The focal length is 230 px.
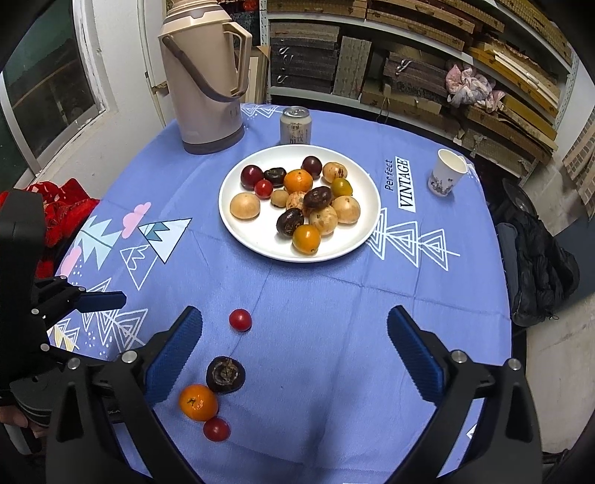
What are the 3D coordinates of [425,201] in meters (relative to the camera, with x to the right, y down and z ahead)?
(0.262, -0.087, 0.395)

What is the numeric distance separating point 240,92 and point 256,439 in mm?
585

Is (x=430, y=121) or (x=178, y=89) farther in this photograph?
(x=430, y=121)

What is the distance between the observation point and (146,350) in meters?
0.069

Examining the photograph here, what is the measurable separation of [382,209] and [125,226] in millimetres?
481

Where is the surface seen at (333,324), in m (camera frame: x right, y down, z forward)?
(0.049, 0.100, 0.273)

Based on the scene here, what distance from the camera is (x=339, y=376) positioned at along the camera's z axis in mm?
238

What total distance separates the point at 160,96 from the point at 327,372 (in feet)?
5.657

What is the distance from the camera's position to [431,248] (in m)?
0.337

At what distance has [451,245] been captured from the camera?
341 millimetres

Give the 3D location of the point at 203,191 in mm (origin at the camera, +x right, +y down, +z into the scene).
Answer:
(-168, -100, 394)

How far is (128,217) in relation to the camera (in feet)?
1.186

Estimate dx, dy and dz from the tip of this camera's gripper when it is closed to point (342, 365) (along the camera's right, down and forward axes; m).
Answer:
(0.057, 0.108, 0.117)

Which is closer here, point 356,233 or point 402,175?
point 356,233

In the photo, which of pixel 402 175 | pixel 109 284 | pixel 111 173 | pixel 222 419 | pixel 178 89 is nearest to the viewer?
pixel 222 419

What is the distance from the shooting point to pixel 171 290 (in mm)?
290

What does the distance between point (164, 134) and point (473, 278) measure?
79.4cm

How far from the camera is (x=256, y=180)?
0.364 m

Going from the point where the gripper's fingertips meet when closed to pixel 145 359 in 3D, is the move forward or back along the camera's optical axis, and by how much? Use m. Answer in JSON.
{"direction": "back", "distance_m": 0.064}

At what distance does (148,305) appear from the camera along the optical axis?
276 mm

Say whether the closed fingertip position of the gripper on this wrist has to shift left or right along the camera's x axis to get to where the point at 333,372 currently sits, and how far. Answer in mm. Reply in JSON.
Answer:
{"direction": "right", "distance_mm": 46}

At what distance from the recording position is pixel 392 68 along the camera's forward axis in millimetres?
864

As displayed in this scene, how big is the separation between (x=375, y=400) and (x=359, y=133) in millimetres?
554

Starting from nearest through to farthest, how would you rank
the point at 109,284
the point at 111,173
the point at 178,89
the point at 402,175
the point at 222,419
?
the point at 222,419, the point at 109,284, the point at 178,89, the point at 402,175, the point at 111,173

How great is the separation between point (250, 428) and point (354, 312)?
0.651 ft

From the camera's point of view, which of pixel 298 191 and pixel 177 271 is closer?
pixel 177 271

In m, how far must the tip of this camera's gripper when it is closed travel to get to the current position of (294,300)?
0.165
